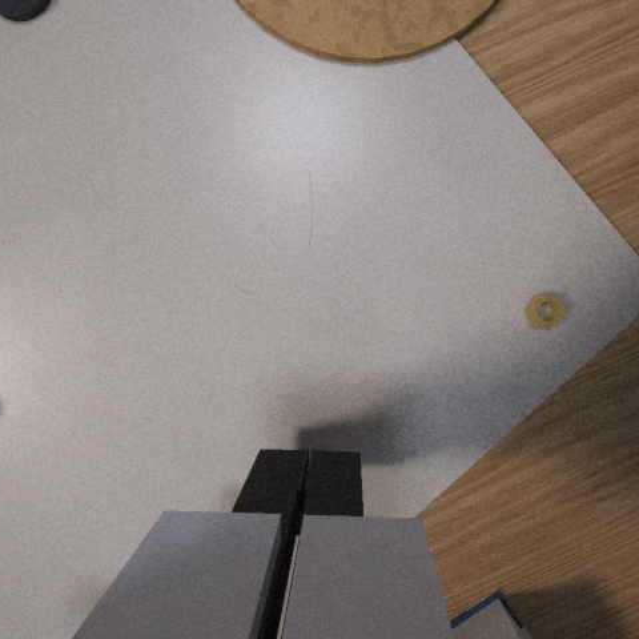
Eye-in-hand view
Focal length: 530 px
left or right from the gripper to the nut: right
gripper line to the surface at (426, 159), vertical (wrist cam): 91mm up
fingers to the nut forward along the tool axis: 13mm
